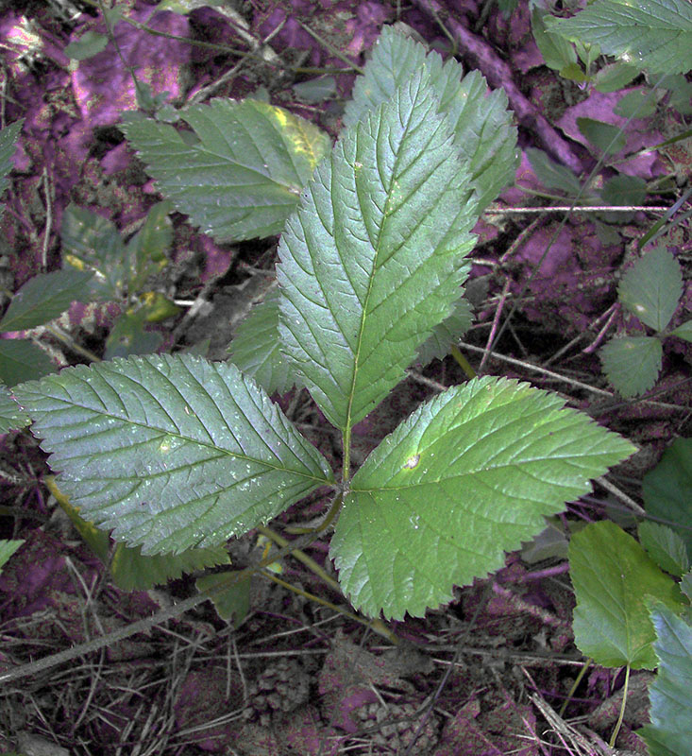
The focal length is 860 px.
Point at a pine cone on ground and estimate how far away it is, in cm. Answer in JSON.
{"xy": [277, 691], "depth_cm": 34.4}
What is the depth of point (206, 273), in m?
0.427
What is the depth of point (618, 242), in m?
0.403
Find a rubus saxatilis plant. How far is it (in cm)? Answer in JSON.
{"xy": [348, 364], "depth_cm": 25.5}
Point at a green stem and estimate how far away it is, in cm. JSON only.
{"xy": [621, 709], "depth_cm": 31.0}
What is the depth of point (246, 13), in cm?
47.2
